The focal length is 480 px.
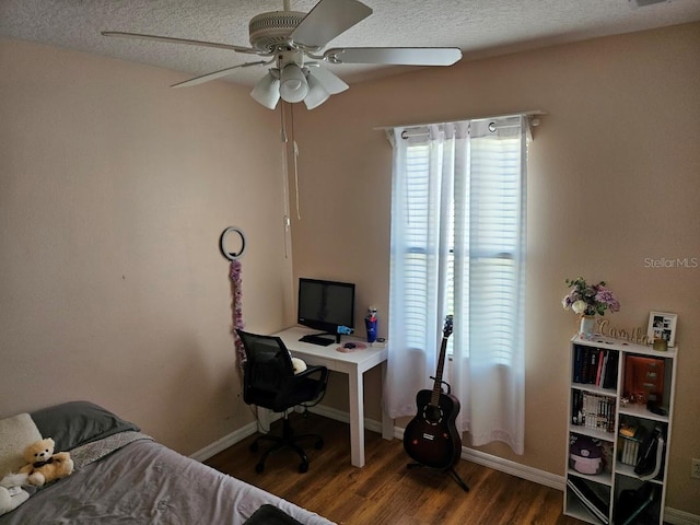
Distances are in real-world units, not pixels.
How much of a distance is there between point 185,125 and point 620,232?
2.67 meters

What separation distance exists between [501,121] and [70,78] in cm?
237

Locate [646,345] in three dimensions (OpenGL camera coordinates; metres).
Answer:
(1.53, -0.43, -2.46)

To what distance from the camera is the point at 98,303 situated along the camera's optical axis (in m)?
2.69

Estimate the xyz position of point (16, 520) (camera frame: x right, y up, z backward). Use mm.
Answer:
(-1318, -1019, -1882)

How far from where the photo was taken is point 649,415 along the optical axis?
7.77ft

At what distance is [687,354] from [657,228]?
2.18 feet

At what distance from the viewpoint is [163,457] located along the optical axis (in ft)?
7.46

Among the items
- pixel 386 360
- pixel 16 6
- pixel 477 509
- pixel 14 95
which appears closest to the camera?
pixel 16 6

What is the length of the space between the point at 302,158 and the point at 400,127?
95 cm

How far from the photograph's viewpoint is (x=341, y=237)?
363 cm

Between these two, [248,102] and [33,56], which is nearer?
[33,56]

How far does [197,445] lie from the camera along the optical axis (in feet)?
10.8

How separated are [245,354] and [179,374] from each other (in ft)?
1.55

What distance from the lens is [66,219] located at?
99.6 inches

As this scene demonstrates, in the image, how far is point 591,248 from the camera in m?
2.64

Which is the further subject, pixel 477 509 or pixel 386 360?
pixel 386 360

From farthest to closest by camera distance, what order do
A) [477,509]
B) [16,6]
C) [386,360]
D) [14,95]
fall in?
1. [386,360]
2. [477,509]
3. [14,95]
4. [16,6]

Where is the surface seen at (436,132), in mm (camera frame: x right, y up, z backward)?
(547, 816, -2994)

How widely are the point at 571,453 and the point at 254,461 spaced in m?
2.02

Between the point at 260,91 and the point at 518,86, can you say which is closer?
the point at 260,91

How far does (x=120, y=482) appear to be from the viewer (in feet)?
6.90

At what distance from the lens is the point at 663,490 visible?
2.36 metres
